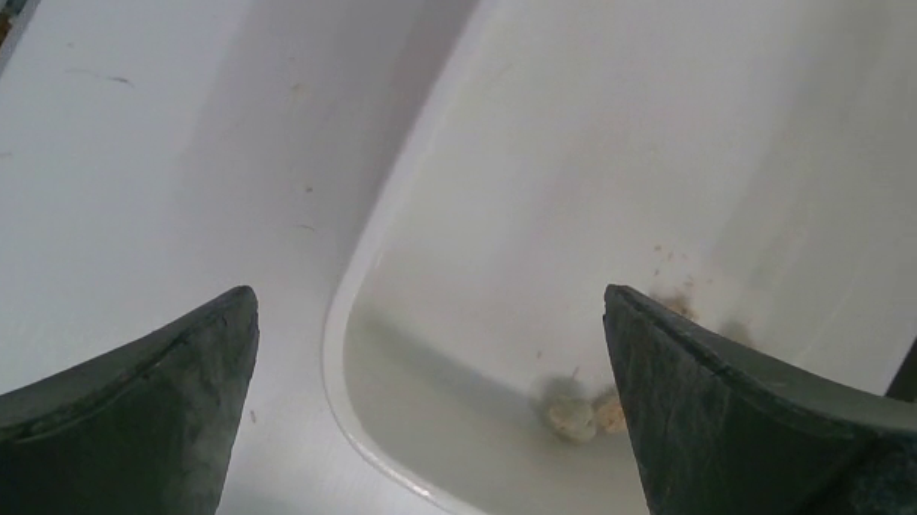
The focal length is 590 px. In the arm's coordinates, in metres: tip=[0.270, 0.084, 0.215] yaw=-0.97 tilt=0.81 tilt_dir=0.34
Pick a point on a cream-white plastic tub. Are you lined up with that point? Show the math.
Cream-white plastic tub: pixel (669, 109)
Where the gripper would land if lowered vertically: (366, 245)
Gap right in the image: about 0.215 m
Gap up in the image: about 0.070 m
Image right, in the arm's axes = (cos(yaw), sin(yaw)) = (cos(-0.97), sin(-0.97)) = (0.565, -0.825)
Image up, in the arm's axes = (-sin(yaw), cos(yaw)) = (0.825, 0.565)
Move = gap right * image right + gap up * image up = 0.215 * (0.565, -0.825) + 0.070 * (0.825, 0.565) = (0.179, -0.138) m
Target = tip + move = (0.270, 0.084) + (0.179, -0.138) = (0.449, -0.054) m
Distance to move = sqrt(0.179^2 + (-0.138)^2) = 0.226 m
Lined up (within 0.02 m)? 0.226 >= 0.02, so no
